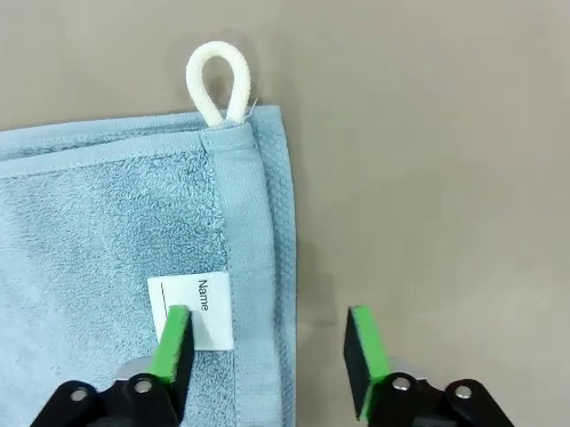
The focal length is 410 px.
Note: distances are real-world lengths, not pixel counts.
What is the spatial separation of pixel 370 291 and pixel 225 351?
2.55 inches

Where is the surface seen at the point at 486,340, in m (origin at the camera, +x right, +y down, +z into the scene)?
(0.094, 0.059, 0.171)

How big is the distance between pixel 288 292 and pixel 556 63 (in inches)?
6.11

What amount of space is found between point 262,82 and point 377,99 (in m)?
0.044

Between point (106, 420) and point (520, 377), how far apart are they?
188 mm

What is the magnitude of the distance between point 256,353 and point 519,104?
152mm

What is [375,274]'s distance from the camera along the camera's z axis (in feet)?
0.541

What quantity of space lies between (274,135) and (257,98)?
1.6 centimetres

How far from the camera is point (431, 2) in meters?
0.144

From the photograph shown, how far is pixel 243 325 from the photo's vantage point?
0.163 meters

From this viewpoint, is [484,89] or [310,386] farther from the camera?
[310,386]

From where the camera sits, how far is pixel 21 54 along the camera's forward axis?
0.484 ft

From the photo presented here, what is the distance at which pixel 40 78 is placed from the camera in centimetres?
15.0

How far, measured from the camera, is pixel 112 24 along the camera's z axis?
0.146 m

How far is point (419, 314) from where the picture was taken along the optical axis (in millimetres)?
168

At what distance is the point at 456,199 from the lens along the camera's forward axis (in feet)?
0.522

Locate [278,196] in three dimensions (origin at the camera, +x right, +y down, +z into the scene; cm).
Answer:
(-0.3, -0.6, 15.7)

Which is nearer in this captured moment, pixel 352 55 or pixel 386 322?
pixel 352 55

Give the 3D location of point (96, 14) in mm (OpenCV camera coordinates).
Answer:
(-77, -83, 145)

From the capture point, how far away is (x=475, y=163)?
15.6cm
